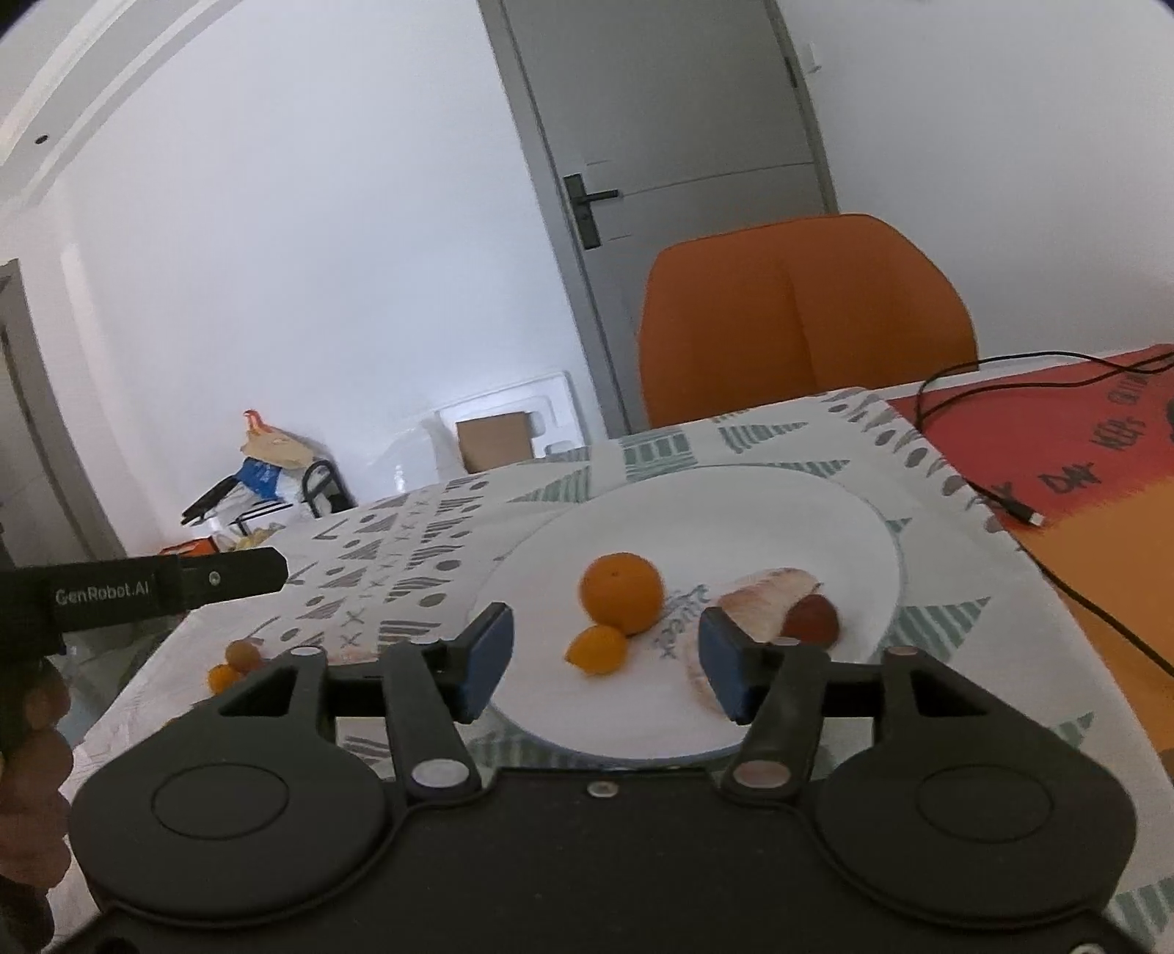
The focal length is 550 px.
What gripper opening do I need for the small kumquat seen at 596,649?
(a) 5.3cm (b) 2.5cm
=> (b)
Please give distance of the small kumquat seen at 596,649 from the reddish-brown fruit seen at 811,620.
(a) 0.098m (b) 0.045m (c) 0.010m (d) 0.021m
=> (a)
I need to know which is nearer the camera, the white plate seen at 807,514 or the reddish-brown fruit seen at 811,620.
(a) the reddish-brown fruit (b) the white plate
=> (a)
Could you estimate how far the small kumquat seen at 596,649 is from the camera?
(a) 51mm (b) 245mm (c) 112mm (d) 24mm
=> (b)
